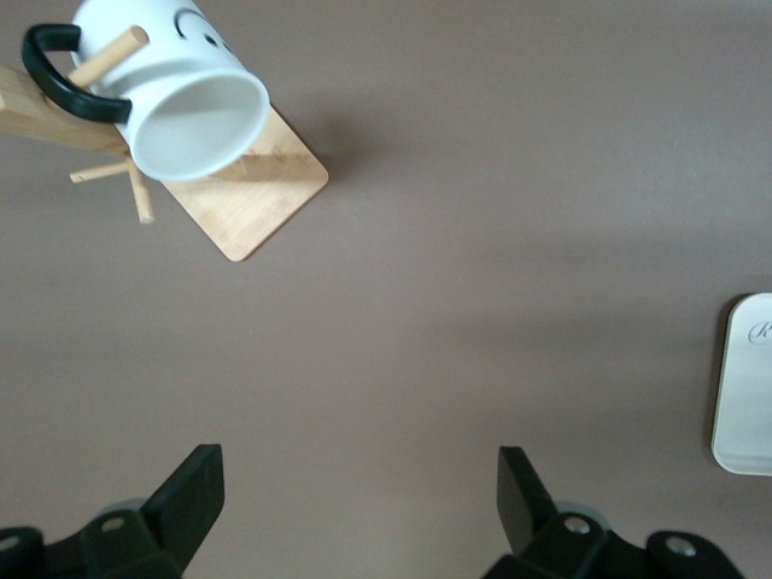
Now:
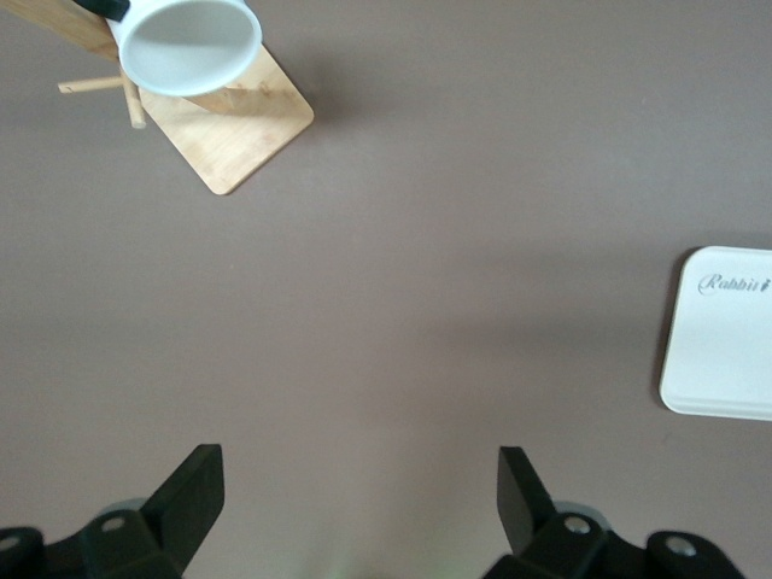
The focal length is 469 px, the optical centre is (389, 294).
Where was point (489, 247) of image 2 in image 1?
[517, 303]
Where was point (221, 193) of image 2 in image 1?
[237, 259]
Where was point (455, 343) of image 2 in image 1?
[485, 403]
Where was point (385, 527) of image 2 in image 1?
out of view
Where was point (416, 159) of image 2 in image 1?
[436, 215]
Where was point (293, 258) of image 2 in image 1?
[313, 322]
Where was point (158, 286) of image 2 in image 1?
[177, 354]
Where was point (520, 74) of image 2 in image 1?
[541, 122]
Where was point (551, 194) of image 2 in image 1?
[581, 245]
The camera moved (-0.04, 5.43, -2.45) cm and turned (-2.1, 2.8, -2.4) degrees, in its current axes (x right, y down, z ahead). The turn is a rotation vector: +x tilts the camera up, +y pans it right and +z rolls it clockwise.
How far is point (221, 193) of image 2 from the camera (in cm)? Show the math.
Match in image 1: (237, 259)
Lens distortion: small
Without the rotation = (237, 259) rotated by (2.1, -2.8, 2.4) degrees = (213, 234)
Parallax in y = 234 − 193 = 41 px
Pixels from centre = 234 − 294 = -60 px
Depth = (focal length × move down − pixels from centre × move ahead) ÷ parallax = (469 × 5.43 − (-60) × (-2.45)) ÷ 41 = (2546.67 − 147) ÷ 41 = 2399.67 ÷ 41 = 58.5 cm
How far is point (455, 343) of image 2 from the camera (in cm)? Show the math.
Match in image 1: (485, 403)
Lens distortion: small
Without the rotation = (485, 403) rotated by (2.1, -2.8, 2.4) degrees = (456, 388)
Parallax in y = 388 − 343 = 45 px
Pixels from centre = 388 − 294 = 94 px
Depth = (focal length × move down − pixels from centre × move ahead) ÷ parallax = (469 × 5.43 − 94 × (-2.45)) ÷ 45 = (2546.67 − (-230.3)) ÷ 45 = 2776.97 ÷ 45 = 61.7 cm
